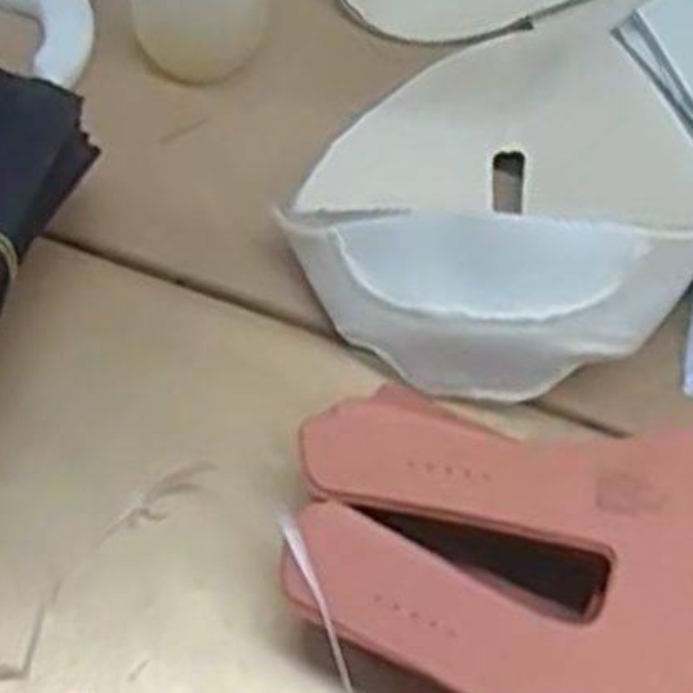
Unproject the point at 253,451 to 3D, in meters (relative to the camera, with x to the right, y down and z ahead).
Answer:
(-0.040, 0.044, 0.522)

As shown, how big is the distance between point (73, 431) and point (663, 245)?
25.8 centimetres

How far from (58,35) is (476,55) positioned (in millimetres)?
225

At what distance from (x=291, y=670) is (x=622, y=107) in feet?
0.972

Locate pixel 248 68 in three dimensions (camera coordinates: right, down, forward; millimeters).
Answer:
(-52, -147, 628)

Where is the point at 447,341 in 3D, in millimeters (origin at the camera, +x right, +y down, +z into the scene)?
(42, -3, 527)

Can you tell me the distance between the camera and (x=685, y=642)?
43.7 centimetres

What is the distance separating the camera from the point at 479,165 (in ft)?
1.987

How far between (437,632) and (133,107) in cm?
31.1

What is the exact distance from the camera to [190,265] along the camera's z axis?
572 mm

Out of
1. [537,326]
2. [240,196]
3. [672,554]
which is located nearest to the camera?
[672,554]

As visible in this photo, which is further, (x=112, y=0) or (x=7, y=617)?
(x=112, y=0)

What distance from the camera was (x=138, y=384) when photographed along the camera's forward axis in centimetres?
53.5

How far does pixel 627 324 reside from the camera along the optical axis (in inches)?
20.23

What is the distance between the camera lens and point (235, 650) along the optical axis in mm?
481

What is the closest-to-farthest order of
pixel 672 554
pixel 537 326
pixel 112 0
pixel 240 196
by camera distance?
pixel 672 554, pixel 537 326, pixel 240 196, pixel 112 0

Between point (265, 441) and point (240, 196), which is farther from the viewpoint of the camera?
point (240, 196)

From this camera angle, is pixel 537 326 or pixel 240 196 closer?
pixel 537 326

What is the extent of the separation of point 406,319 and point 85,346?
14.5 centimetres

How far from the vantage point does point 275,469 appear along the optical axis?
0.520 meters

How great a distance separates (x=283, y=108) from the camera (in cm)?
62.5

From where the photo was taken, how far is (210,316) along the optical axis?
22.02 inches

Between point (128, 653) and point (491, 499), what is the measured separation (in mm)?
152
